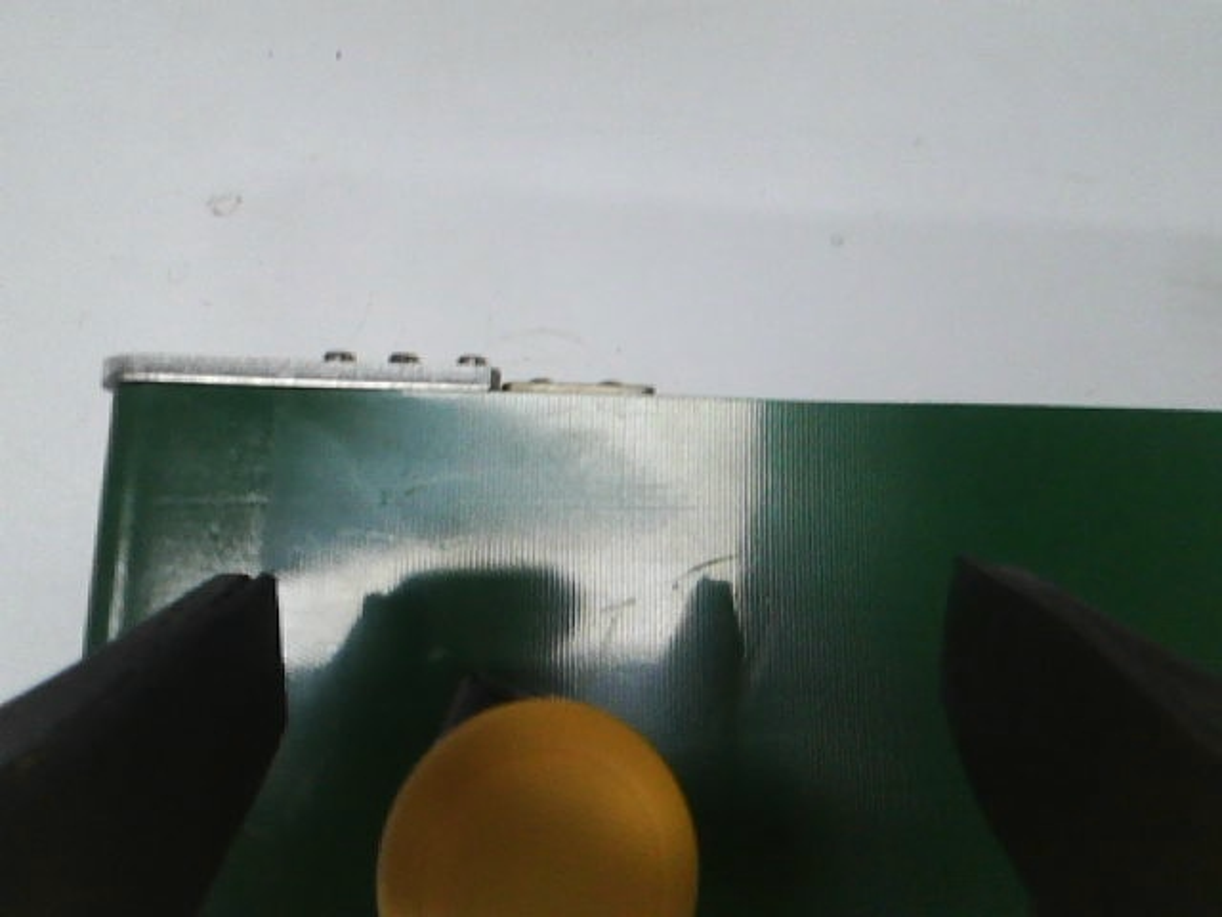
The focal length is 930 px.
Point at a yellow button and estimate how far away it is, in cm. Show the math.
Pixel: (545, 810)
Opposite edges: (392, 808), (686, 808)
Apparent size = 686 - 392 = 294 px
Actual size ~ 3.4 cm
Depth = focal length * actual size / apparent size = 930 * 3.4 / 294 = 10.8 cm
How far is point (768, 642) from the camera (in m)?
0.192
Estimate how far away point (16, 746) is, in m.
0.064
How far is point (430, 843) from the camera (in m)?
0.108
